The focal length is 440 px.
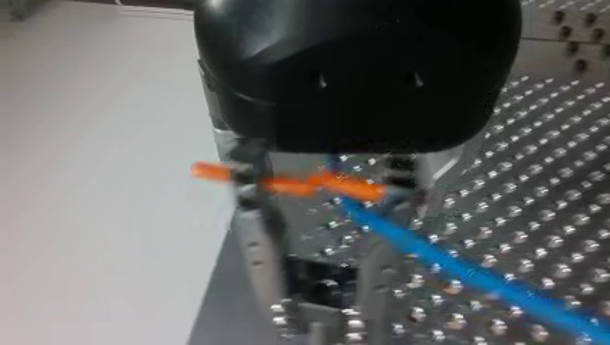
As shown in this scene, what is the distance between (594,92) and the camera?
1.169ft

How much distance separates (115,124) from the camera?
348 mm

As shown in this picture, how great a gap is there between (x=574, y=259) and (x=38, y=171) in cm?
35.5

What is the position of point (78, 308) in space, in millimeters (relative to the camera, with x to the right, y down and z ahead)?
(-127, 67, 242)

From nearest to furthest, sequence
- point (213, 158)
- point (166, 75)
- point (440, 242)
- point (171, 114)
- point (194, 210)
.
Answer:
point (440, 242)
point (194, 210)
point (213, 158)
point (171, 114)
point (166, 75)

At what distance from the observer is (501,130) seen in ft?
1.075

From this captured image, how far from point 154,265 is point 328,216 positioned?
0.108 meters

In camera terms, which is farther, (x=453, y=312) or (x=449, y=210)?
(x=449, y=210)

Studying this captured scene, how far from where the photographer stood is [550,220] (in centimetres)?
26.9

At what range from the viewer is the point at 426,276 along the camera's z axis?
24.4cm

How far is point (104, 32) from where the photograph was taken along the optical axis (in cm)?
46.2

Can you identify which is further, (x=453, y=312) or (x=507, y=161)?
(x=507, y=161)

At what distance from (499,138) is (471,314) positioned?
14.7 cm

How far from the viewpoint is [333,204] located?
28.0 centimetres

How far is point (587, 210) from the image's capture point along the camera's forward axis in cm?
27.4

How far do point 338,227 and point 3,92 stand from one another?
0.331 m

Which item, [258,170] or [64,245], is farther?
[64,245]

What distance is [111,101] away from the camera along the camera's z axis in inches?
14.52

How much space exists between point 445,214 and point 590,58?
24.2 cm

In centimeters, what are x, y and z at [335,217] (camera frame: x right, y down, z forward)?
(1.6, 2.0, 27.3)

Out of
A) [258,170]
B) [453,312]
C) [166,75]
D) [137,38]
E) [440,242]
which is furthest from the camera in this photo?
[137,38]

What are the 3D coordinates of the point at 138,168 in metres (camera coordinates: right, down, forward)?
(-0.122, -0.012, 0.314)

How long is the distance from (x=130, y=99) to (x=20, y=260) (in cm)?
16.0
